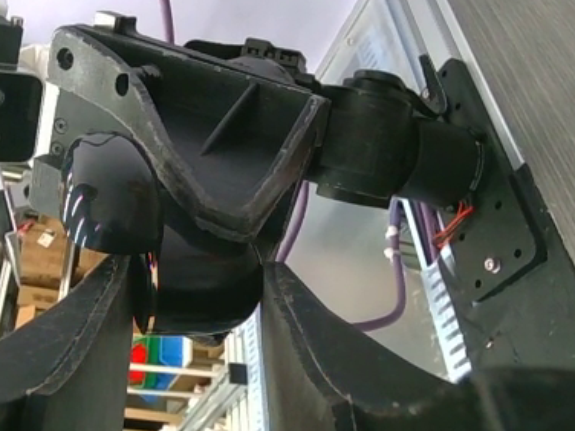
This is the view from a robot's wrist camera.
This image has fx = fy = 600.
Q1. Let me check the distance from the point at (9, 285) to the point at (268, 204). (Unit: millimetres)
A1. 3973 millimetres.

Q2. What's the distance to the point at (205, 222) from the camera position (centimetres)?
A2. 13.8 centimetres.

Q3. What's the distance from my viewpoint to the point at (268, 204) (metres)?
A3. 0.154 metres.

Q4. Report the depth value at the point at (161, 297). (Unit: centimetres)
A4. 12.9 centimetres.

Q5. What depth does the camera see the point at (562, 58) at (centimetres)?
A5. 41.5 centimetres.

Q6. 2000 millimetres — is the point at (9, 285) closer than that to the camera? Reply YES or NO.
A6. NO.

